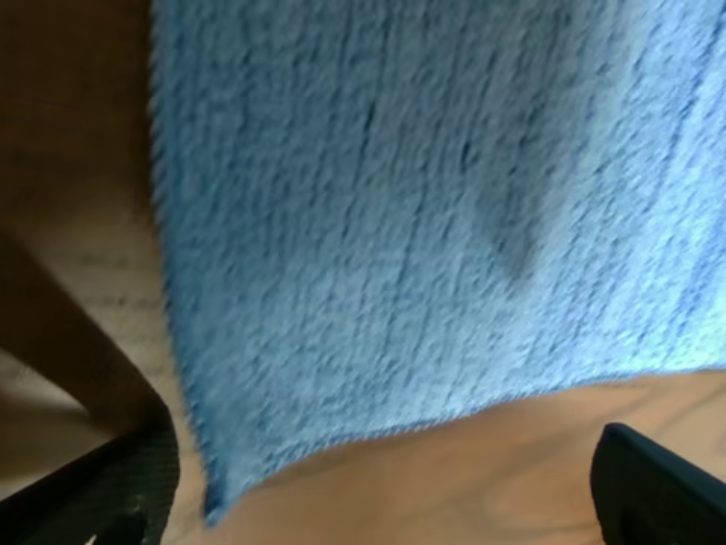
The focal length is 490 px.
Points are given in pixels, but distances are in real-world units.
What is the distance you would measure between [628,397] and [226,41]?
188 millimetres

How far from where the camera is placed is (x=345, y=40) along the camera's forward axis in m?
0.08

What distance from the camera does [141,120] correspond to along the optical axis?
0.237 ft

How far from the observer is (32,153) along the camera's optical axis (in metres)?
0.07

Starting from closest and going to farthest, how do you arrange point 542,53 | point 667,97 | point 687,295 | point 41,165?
point 41,165 < point 542,53 < point 667,97 < point 687,295

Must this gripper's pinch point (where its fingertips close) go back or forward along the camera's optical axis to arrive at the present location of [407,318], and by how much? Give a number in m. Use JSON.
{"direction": "forward", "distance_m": 0.018}

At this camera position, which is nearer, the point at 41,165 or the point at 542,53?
the point at 41,165

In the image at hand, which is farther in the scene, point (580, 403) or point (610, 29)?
point (580, 403)

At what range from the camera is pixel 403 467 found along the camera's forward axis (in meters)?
0.14

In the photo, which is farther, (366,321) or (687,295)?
(687,295)

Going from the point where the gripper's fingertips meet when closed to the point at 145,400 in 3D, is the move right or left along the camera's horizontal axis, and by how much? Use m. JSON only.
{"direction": "left", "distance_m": 0.042}

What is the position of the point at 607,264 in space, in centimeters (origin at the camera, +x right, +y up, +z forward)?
(7.0, 0.2, 13.9)

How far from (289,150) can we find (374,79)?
19 millimetres

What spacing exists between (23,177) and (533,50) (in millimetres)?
92

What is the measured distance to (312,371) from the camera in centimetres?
10.8

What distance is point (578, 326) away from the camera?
0.478 ft

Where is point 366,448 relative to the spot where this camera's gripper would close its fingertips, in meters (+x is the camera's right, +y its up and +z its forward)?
(-0.001, -0.012, 0.032)

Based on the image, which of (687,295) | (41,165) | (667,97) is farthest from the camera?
(687,295)

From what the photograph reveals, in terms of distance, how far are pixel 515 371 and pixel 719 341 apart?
0.12 meters

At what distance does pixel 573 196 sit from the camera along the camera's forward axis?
0.12m

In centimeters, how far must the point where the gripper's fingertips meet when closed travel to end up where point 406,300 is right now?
3.3

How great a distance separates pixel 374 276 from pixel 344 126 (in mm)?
32

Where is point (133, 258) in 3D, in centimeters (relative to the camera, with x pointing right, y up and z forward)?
(-3.7, 0.2, 8.0)

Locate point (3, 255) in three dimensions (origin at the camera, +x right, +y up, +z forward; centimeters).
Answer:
(-5.1, 0.2, 7.1)

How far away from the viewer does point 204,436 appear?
101 mm

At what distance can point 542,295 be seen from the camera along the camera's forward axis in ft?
0.43
